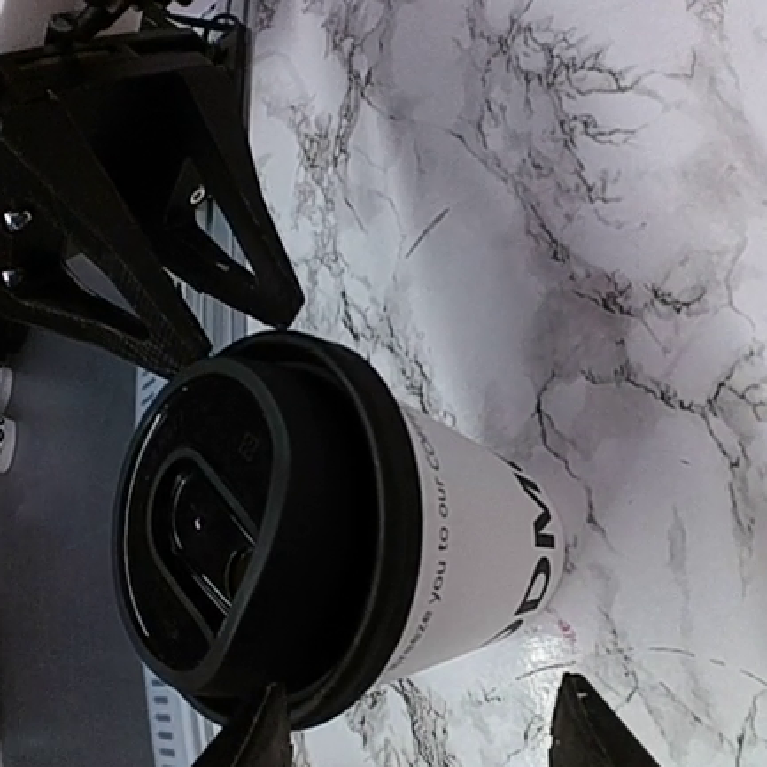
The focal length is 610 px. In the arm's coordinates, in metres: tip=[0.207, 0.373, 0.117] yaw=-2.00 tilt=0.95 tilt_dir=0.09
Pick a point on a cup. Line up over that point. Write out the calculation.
Cup: at (482, 532)
Going straight down, the gripper lands at: (611, 654)
Offset right in the picture ≈ -0.006 m
Offset up in the picture ≈ 0.036 m
Picture right, in the arm's axes = (cos(yaw), sin(yaw)) = (cos(-2.00), sin(-2.00)) = (-0.416, -0.909)
Picture up, in the arm's axes = (-sin(yaw), cos(yaw)) = (0.909, -0.416)
Move = offset right · picture right + offset up · picture up = -0.006 · (-0.416, -0.909) + 0.036 · (0.909, -0.416) = (0.035, -0.010) m
Target = tip + move = (0.207, 0.373) + (0.035, -0.010) = (0.242, 0.363) m
Length of the move = √(0.035² + (-0.010)²) = 0.036 m
Lined up before moving (within 0.02 m)? 0.036 ≥ 0.02, so no
